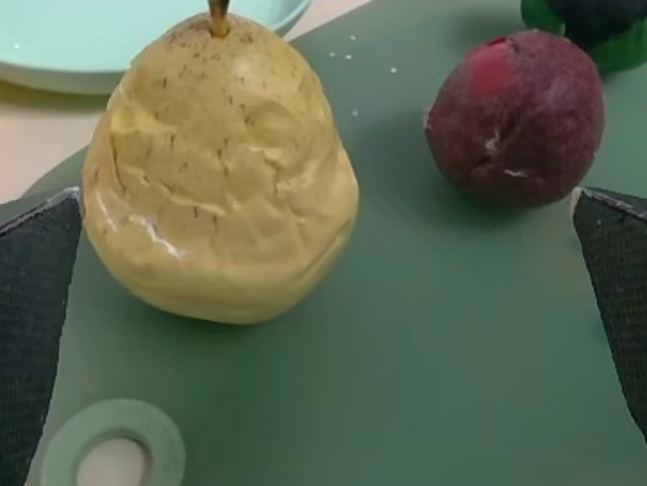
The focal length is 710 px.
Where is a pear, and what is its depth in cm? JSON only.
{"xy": [222, 192], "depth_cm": 16.3}
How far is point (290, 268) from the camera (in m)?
0.173
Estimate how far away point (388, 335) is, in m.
0.201
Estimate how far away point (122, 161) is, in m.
0.168
